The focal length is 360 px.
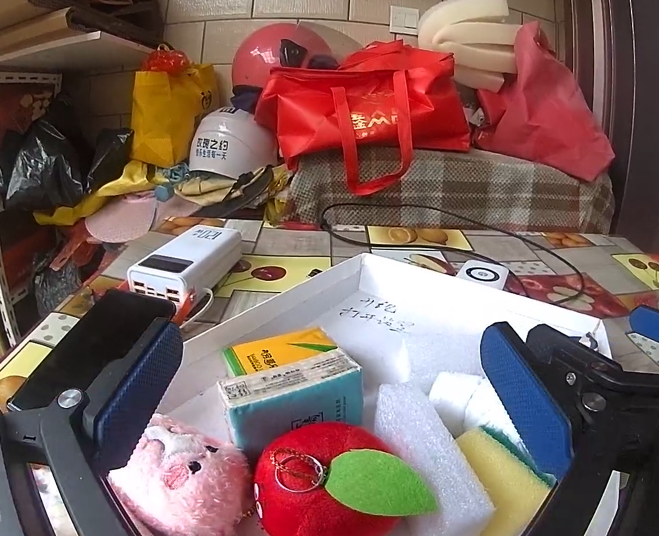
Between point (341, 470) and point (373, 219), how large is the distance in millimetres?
593

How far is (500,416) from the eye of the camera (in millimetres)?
157

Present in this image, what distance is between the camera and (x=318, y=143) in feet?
2.005

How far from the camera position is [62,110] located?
2.223ft

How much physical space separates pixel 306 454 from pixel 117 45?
0.785 m

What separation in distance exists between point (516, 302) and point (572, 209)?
0.508 meters

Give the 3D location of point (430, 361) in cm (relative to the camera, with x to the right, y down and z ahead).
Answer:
(7.7, 7.4, 26.7)

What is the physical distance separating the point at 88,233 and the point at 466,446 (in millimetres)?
866

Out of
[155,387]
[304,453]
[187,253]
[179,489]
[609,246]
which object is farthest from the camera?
[609,246]

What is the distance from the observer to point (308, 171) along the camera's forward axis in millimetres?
661

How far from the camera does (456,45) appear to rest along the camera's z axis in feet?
2.054

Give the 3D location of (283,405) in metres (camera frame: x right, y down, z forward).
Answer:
(-0.022, 0.065, 0.162)

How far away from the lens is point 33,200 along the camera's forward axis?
0.625 m

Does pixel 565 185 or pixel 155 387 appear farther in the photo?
pixel 565 185

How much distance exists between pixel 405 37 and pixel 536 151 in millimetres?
500

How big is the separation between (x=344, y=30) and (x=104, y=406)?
102.3 centimetres

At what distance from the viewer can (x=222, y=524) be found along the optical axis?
0.116m

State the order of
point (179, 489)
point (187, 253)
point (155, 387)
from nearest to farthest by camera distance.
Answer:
1. point (155, 387)
2. point (179, 489)
3. point (187, 253)

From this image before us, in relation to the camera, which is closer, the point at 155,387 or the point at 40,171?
the point at 155,387

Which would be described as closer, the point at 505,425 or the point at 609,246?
the point at 505,425

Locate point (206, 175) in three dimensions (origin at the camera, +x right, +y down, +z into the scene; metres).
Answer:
(-0.269, -0.198, 0.736)

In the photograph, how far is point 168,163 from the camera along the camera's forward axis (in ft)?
2.413

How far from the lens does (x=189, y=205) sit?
696 millimetres
